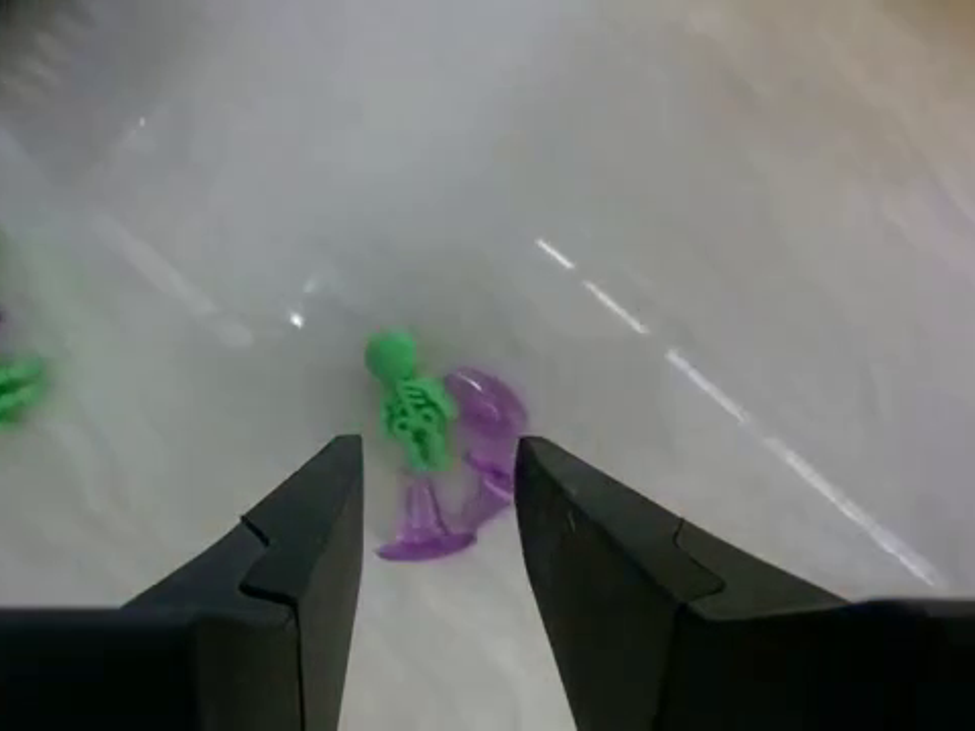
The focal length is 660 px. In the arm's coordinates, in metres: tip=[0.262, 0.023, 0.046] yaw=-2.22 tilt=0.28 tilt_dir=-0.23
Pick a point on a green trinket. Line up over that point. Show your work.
Green trinket: at (411, 403)
Where the gripper would land: (460, 414)
Gap right in the picture ≈ -0.012 m
Gap up in the picture ≈ 0.004 m
Picture right, in the arm's axes = (cos(yaw), sin(yaw)) = (cos(-2.22), sin(-2.22)) = (-0.605, -0.797)
Picture up, in the arm's axes = (-sin(yaw), cos(yaw)) = (0.797, -0.605)
Move = gap right × picture right + gap up × picture up = -0.012 × (-0.605, -0.797) + 0.004 × (0.797, -0.605) = (0.010, 0.007) m
Goal = tip + move = (0.262, 0.023) + (0.010, 0.007) = (0.272, 0.030) m
Length of the move = √(0.010² + 0.007²) = 0.012 m
Lined up to begin with (within 0.02 m)? 0.012 < 0.02, so yes
